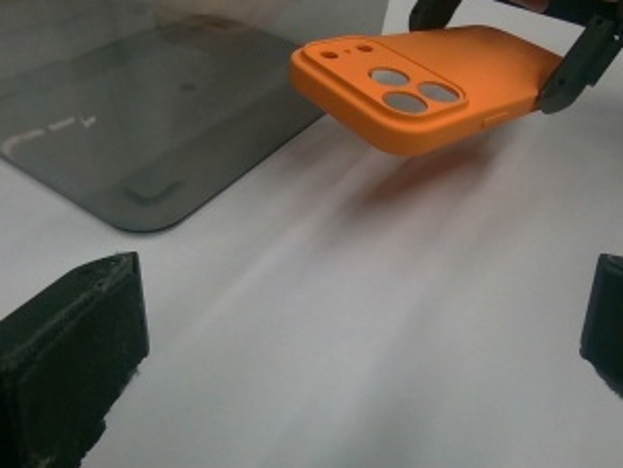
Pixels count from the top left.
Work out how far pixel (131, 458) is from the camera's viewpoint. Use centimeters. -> 13.9
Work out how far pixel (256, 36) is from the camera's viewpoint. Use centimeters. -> 19.0
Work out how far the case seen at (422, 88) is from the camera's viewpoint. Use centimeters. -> 18.0
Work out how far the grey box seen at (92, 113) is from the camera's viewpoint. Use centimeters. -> 15.6
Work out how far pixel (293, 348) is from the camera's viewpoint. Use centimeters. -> 17.2
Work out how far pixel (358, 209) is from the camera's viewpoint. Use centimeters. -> 23.1
